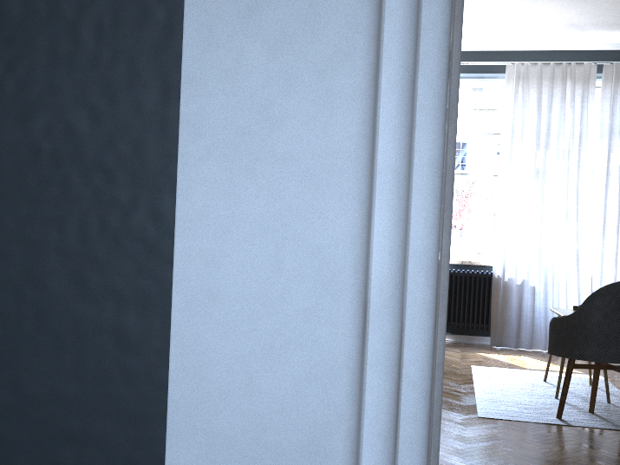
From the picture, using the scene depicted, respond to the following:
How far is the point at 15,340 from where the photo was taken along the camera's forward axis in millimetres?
357

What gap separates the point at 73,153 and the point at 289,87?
11 centimetres

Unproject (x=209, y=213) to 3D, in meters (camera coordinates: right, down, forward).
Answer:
(-0.04, -0.01, 0.31)

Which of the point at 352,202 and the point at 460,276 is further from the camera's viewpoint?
the point at 460,276

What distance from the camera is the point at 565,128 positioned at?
7.52 metres

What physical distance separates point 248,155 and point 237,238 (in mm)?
33

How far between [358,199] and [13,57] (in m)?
0.18

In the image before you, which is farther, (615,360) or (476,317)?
(476,317)

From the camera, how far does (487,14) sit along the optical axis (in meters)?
6.85

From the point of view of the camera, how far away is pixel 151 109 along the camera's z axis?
0.35m

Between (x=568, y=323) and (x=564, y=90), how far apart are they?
3.86 metres

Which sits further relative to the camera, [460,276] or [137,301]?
[460,276]

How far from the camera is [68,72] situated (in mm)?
355

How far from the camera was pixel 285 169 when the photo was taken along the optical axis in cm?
30

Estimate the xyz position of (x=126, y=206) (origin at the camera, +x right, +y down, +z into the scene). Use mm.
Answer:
(-83, -12, 347)

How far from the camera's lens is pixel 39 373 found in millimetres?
353

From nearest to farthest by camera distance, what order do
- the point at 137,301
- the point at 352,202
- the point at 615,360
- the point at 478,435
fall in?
the point at 352,202 → the point at 137,301 → the point at 478,435 → the point at 615,360

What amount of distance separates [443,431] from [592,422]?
967 mm

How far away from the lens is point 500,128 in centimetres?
799

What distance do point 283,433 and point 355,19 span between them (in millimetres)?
163

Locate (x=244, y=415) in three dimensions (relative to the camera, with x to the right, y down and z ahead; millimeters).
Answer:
(-26, 73, 303)

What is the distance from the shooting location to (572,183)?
7438mm

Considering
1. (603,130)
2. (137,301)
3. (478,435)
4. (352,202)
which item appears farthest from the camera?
(603,130)
